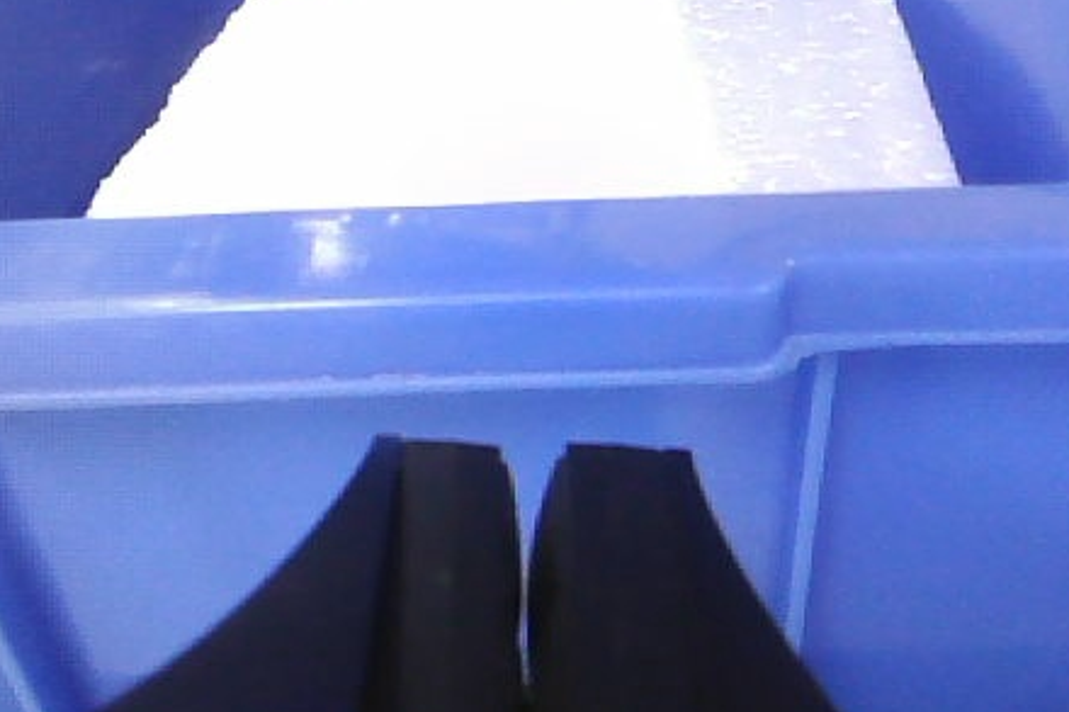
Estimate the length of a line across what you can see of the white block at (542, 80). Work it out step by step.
Actual size ~ 24.3 cm
Edges: (174, 94), (917, 66)
Size in pixels = sqrt((917 - 174)**2 + (94 - 66)**2) = 744 px
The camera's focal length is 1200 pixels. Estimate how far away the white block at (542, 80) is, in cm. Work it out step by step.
Depth = focal length * actual size / size in pixels = 1200 * 24.3 / 744 = 39.2 cm
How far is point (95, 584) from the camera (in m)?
0.203
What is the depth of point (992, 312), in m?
0.147
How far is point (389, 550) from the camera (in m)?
0.094
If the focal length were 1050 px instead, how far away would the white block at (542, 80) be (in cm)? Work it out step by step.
Depth = focal length * actual size / size in pixels = 1050 * 24.3 / 744 = 34.3 cm
